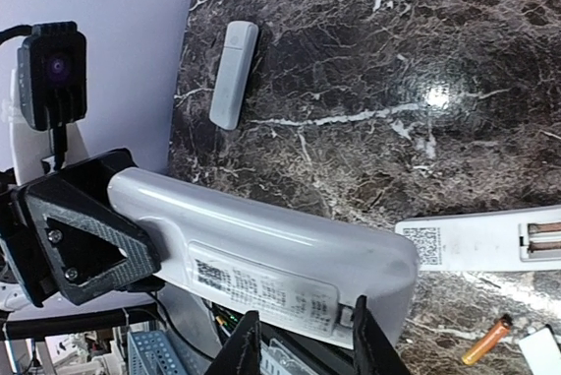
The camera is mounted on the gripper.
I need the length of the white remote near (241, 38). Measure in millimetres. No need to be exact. approx. 133 millimetres
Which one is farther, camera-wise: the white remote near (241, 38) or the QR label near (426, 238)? the white remote
